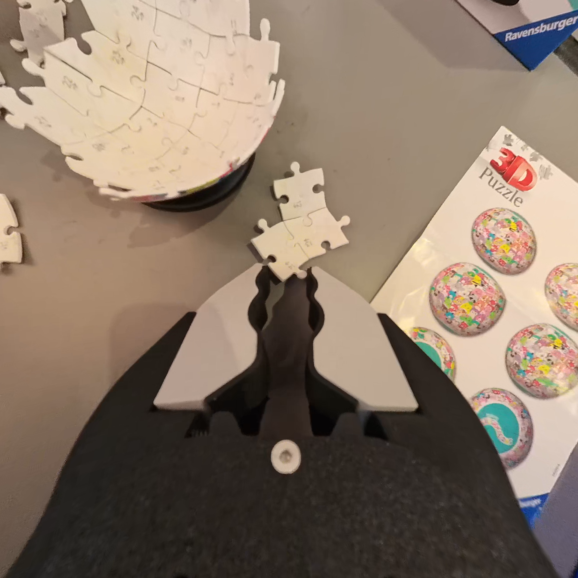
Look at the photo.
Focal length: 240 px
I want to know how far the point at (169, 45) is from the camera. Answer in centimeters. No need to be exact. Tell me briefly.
Looking through the camera, the point at (169, 45) is about 13 centimeters away.
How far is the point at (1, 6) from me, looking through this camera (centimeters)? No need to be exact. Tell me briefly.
The distance between the lens and the point at (1, 6) is 15 centimeters.
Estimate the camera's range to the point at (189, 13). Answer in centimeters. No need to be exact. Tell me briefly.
From the viewpoint of this photo, the point at (189, 13) is 12 centimeters away.
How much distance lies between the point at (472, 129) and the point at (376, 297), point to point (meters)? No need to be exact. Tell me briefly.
The point at (472, 129) and the point at (376, 297) are 0.14 meters apart.
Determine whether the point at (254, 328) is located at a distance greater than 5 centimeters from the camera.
Yes.
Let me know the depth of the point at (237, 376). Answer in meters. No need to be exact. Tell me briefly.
The point at (237, 376) sits 0.07 meters from the camera.
